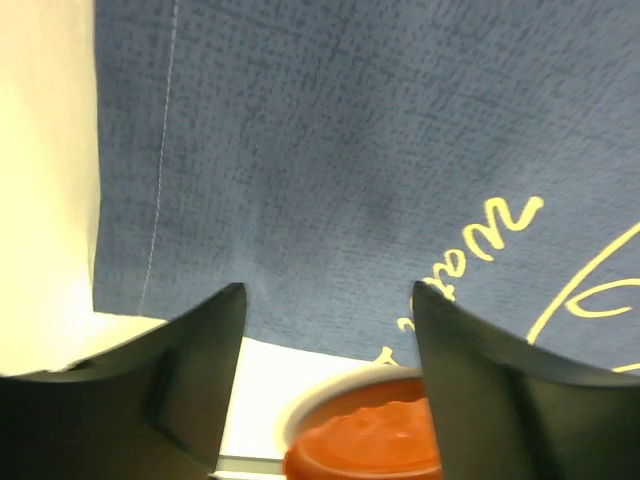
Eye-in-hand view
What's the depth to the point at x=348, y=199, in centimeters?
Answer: 14.4 centimeters
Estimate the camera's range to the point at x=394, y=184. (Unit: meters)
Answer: 0.141 meters
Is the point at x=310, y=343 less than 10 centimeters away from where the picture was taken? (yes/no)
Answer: No
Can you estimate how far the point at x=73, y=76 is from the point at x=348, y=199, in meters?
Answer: 0.094 meters
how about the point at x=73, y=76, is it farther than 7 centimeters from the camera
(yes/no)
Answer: Yes
